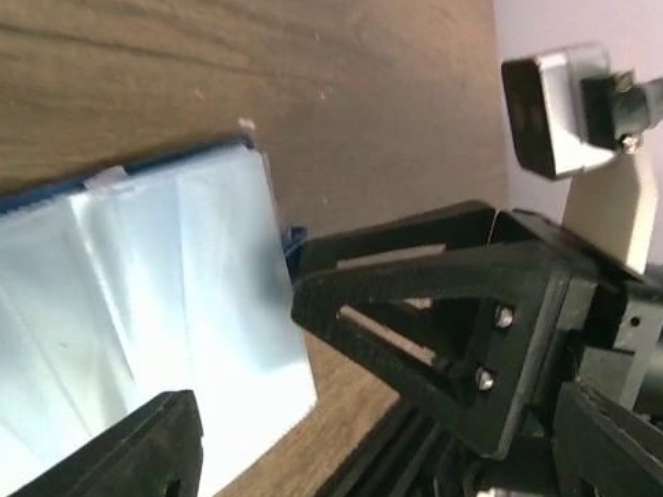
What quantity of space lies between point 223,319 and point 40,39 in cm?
9.0

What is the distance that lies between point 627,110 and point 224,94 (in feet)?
0.435

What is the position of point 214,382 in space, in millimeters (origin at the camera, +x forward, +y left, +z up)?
(167, 35, -40)

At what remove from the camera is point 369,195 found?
0.956 ft

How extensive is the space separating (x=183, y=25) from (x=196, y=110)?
2.7 centimetres

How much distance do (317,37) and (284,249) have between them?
0.362 feet

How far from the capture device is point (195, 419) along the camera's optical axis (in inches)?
3.82

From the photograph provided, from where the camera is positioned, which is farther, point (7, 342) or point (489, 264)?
point (489, 264)

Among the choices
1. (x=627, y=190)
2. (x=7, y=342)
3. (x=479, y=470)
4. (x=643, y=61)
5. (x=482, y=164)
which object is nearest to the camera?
(x=7, y=342)

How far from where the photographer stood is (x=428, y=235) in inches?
8.19

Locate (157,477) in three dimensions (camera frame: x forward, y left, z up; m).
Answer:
(0.081, 0.025, -0.033)

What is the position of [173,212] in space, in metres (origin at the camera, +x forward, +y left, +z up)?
(0.154, 0.044, 0.010)

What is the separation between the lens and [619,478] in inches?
2.71

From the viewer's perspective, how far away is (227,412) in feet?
0.567

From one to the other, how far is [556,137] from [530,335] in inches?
2.49

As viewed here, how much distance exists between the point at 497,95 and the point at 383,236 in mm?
441

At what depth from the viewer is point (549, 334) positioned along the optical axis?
15.1 centimetres

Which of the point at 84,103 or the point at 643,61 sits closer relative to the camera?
the point at 84,103

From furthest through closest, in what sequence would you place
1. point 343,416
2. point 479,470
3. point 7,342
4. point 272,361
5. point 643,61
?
point 643,61 → point 479,470 → point 343,416 → point 272,361 → point 7,342

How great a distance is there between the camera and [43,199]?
0.434 ft

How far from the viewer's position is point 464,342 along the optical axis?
19.0 cm

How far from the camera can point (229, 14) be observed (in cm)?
19.6

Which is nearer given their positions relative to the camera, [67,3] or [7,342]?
[7,342]
